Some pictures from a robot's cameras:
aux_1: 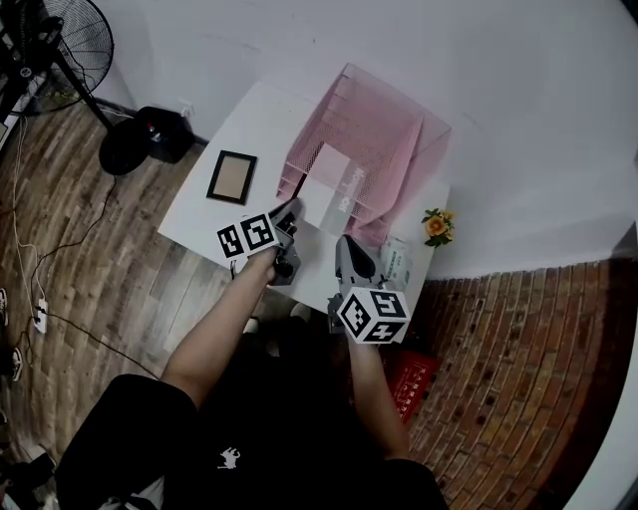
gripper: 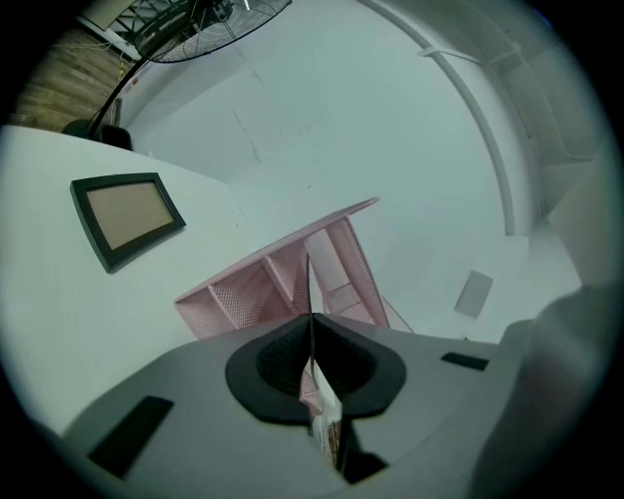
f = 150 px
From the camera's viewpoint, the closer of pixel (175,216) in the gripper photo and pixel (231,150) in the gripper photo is pixel (175,216) in the gripper photo.
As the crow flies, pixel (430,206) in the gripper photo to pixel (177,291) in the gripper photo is 780 mm.
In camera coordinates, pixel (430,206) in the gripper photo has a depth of 484 mm.
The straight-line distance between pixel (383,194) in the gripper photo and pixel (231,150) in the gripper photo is 566 mm.
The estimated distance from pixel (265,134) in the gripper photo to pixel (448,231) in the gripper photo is 828 mm.
